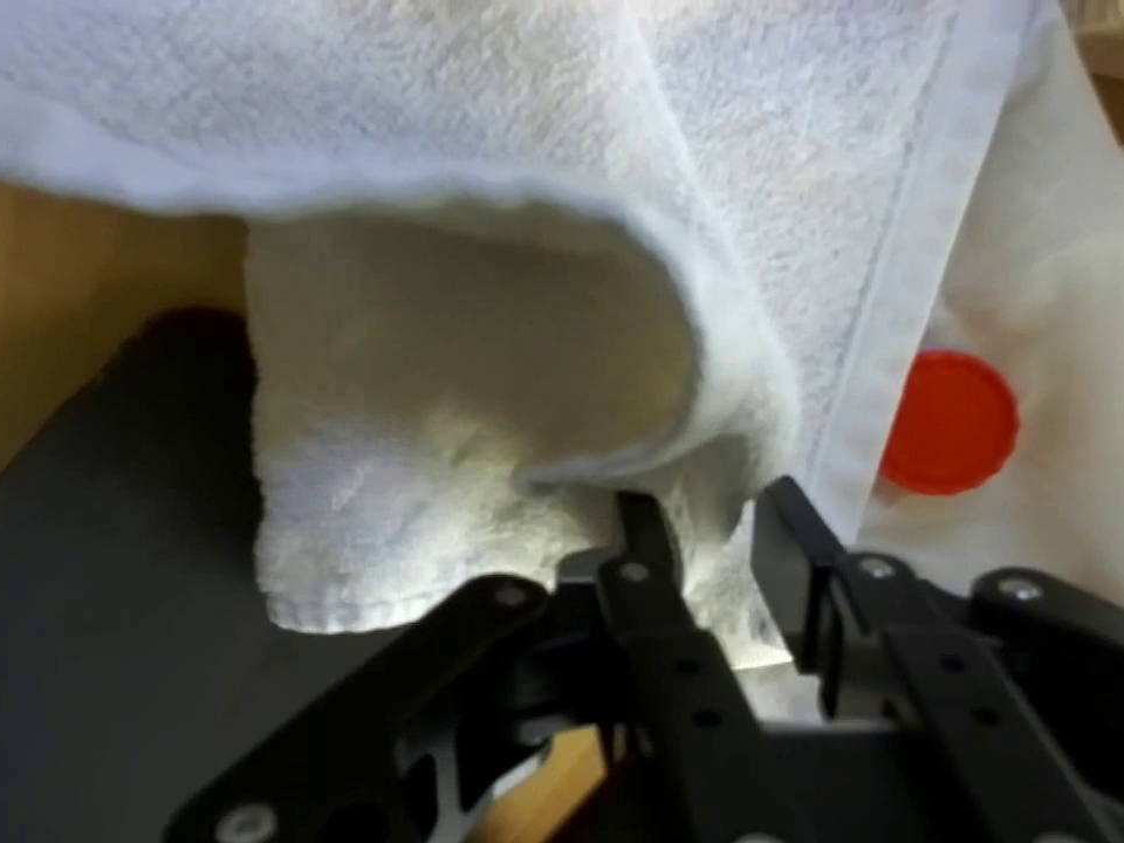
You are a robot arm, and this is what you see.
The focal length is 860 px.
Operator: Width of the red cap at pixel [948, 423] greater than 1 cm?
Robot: Yes.
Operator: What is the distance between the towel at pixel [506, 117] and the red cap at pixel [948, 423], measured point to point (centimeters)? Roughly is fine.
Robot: About 12 cm.
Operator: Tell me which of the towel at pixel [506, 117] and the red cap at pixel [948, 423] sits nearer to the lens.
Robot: The towel is nearer the lens.
